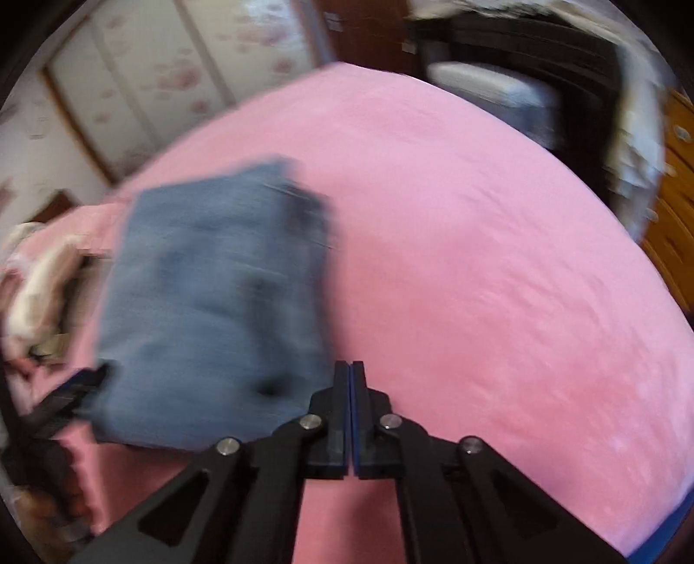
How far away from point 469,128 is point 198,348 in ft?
1.252

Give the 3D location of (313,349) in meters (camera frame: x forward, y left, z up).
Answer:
(0.149, 0.019, -0.029)

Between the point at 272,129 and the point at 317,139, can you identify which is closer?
the point at 317,139

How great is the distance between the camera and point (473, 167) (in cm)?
22.5

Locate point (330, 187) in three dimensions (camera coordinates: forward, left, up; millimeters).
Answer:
(268, 18, 119)

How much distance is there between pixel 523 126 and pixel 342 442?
116.7cm

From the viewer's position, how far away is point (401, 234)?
202 millimetres

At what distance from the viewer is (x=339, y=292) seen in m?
0.192

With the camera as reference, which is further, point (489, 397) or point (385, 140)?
point (385, 140)

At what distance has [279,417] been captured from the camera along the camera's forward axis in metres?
0.122

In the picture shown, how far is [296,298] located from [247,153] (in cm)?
42.7

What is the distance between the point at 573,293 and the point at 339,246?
0.185m

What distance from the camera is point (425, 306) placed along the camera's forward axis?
165 mm

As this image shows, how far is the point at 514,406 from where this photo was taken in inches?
4.57

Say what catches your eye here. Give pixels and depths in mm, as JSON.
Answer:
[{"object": "jeans", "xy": [213, 304], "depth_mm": 146}]

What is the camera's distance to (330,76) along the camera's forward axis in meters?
0.742

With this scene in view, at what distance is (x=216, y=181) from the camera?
0.717 feet
